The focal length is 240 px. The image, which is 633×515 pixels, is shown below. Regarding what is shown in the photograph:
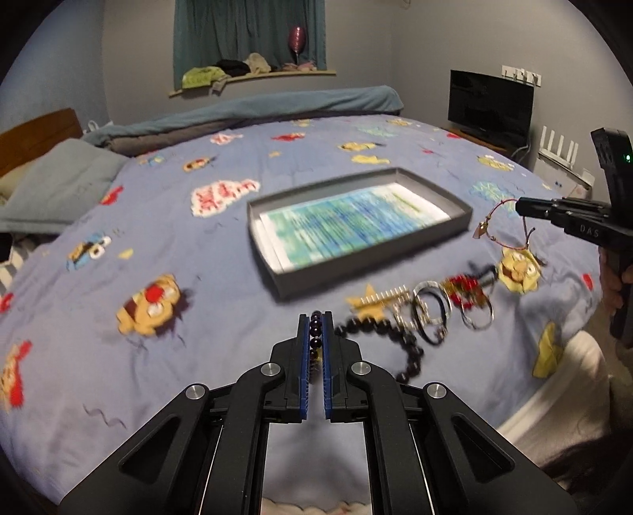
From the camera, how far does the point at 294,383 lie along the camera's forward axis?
6.9 cm

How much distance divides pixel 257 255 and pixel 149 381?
0.201 meters

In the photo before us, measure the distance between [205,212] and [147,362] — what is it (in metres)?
0.291

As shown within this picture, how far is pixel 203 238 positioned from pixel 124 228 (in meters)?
0.218

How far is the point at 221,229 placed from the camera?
1.186 feet

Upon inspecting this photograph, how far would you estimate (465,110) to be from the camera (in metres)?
1.260

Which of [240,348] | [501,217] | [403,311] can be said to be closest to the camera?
[240,348]

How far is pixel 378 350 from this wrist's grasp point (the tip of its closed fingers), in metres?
0.106

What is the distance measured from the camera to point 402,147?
26.04 inches

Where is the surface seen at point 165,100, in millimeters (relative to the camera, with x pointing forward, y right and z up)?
(1525, -1362, 1463)

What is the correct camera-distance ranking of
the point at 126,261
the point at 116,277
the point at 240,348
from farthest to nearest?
the point at 126,261
the point at 116,277
the point at 240,348

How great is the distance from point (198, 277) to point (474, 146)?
3.317 ft

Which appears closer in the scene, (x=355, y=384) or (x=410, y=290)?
(x=355, y=384)

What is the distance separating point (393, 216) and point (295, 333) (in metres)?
0.238

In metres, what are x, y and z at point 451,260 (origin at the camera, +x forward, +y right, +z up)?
(0.273, 0.169, 0.002)

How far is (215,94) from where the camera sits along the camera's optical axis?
1.694m

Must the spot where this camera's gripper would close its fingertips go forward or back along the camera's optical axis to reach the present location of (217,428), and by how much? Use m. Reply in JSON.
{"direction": "back", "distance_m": 0.076}

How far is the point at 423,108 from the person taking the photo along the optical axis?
1793 millimetres

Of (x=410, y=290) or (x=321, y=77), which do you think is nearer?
(x=410, y=290)

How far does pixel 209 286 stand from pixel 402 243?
0.230m

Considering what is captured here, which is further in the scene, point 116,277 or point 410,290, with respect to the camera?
point 116,277

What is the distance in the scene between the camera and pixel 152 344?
203 millimetres

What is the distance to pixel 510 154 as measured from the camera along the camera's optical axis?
1063 millimetres

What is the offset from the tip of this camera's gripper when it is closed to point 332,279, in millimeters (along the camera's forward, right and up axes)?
(127, 17, 16)

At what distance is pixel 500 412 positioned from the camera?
0.459 feet

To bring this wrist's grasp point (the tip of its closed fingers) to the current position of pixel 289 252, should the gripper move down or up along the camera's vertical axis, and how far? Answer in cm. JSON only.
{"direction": "up", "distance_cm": 4.6}

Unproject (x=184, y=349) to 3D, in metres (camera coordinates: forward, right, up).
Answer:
(0.200, -0.127, -0.085)
